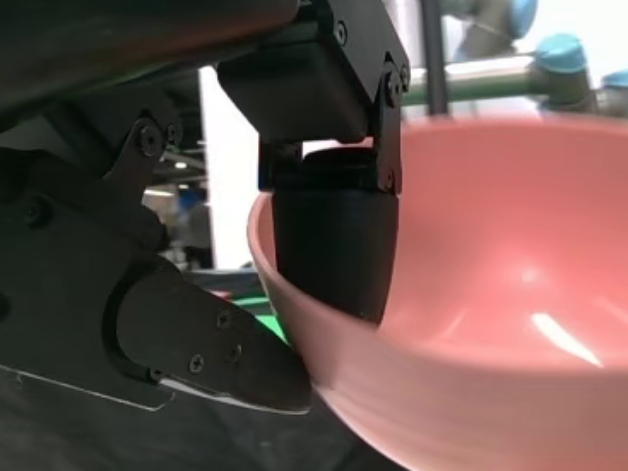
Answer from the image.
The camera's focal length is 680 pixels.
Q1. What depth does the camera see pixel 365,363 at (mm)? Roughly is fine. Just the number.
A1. 122

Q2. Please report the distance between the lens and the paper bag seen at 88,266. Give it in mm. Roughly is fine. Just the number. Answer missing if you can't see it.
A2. missing

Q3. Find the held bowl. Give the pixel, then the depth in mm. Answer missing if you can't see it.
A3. 560,321, 197 mm

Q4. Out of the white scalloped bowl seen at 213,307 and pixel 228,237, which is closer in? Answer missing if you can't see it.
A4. missing

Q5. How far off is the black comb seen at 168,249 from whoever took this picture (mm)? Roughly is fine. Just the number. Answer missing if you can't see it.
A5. missing

